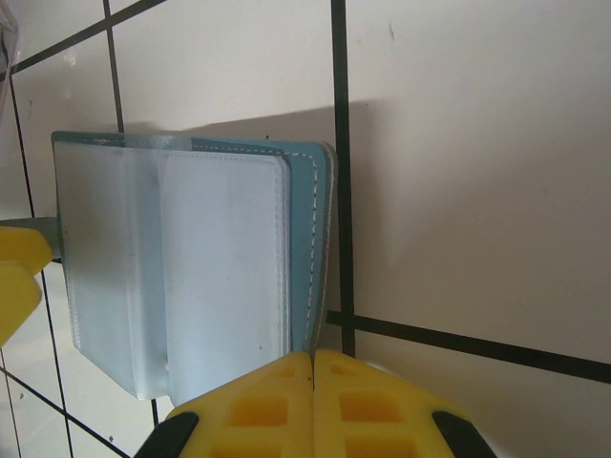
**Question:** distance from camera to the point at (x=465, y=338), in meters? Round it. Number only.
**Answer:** 0.08

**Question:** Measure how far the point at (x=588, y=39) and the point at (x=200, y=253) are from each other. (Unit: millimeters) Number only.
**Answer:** 101

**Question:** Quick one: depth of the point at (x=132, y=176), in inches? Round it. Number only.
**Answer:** 5

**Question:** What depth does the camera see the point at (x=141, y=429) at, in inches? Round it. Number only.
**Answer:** 7

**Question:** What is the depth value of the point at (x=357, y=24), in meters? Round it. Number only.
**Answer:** 0.09

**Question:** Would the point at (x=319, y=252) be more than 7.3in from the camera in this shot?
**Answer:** no

